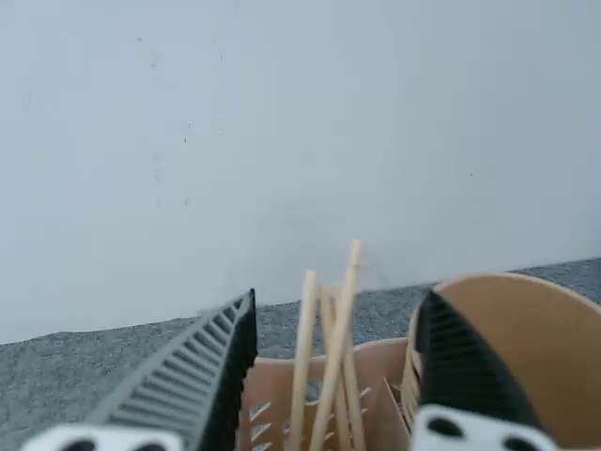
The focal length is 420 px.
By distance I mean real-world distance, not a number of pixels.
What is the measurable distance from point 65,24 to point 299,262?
267 mm

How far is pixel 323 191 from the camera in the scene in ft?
1.252

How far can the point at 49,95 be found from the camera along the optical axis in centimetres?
29.1

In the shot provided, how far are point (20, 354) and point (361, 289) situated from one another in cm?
33.1

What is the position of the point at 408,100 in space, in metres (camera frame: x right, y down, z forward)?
(0.090, -0.105, 0.350)

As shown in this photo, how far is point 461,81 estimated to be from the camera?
0.350 m

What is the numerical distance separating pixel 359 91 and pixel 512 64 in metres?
0.130

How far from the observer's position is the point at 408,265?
45.3 cm

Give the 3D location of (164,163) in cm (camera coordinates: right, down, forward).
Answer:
(-10.6, -5.0, 33.5)

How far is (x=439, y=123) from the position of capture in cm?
36.9

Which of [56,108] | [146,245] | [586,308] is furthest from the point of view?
[146,245]

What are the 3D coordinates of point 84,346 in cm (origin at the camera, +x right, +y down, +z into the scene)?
(-19.9, 11.0, 39.4)

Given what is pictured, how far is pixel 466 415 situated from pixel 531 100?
14.65 inches

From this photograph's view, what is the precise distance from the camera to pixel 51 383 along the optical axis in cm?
35.9

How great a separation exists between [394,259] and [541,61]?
219mm

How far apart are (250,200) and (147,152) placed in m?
0.092

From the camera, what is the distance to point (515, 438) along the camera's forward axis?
0.230 ft

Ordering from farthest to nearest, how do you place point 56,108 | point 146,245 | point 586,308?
point 146,245 > point 56,108 > point 586,308

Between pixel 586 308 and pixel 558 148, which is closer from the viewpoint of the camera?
pixel 586 308

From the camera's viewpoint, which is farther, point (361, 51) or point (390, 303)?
point (390, 303)

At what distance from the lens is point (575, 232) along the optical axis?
477 mm

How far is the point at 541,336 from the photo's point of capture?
0.169m
